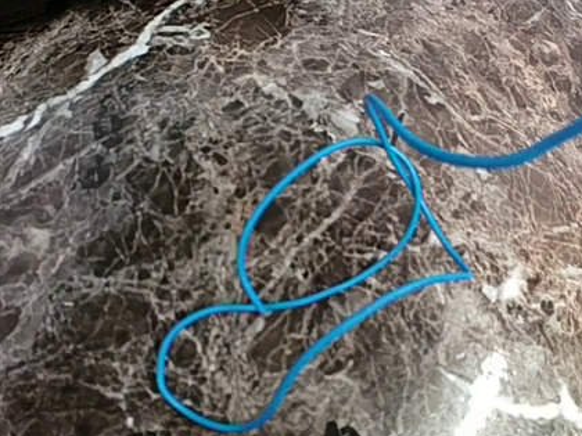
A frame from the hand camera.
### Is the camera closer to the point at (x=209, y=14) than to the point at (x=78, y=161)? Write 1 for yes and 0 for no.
0

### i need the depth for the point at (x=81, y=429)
It's 10.5 centimeters away.

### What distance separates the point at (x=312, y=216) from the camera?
14.4 centimeters, roughly.

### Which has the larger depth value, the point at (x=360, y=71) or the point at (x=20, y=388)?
The more distant is the point at (x=360, y=71).

